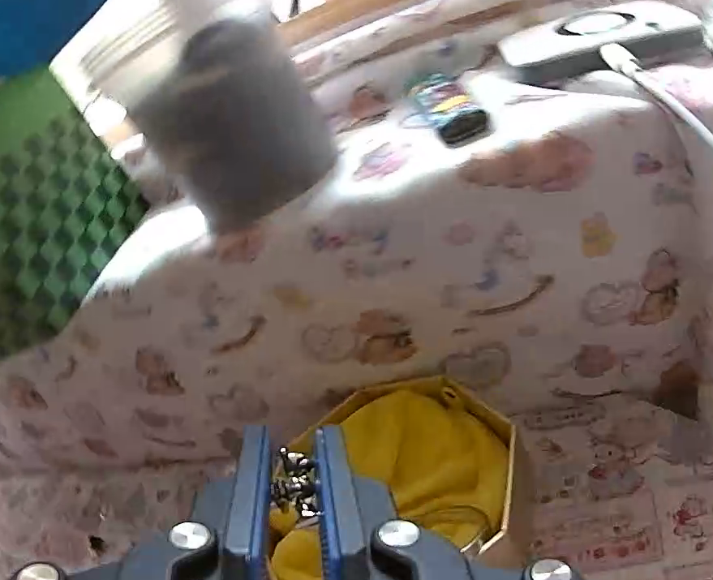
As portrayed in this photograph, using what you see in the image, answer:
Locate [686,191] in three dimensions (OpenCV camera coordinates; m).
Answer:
(0.131, -0.040, 0.162)

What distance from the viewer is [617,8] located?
19.8cm

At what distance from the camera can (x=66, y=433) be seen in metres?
0.327

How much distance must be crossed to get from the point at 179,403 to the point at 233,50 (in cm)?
20.2

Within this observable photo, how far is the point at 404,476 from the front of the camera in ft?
0.732

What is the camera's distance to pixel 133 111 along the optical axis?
19.4cm

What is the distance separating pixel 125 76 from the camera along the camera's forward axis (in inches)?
6.95

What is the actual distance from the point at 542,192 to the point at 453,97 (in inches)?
2.44

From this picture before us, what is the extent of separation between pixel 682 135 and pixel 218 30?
0.592ft

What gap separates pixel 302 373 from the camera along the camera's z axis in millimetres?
252

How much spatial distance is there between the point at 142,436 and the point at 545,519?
264 millimetres

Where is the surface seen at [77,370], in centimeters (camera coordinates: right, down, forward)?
(-17.5, 5.0, 27.6)

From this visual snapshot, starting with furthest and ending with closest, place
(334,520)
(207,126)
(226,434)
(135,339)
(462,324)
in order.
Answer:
(226,434) → (135,339) → (462,324) → (207,126) → (334,520)

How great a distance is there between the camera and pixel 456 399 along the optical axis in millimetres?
232

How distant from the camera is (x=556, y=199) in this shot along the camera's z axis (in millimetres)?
174

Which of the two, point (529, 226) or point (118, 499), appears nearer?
point (529, 226)

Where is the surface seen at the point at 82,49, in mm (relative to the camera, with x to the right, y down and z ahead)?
(-158, -148, 239)

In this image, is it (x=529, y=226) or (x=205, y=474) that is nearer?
(x=529, y=226)

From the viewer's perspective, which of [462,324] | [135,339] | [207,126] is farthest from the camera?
[135,339]

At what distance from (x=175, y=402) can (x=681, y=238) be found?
0.925ft

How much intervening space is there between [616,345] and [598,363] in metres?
0.014

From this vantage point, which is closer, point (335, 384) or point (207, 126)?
point (207, 126)

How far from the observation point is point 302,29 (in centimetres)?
29.2
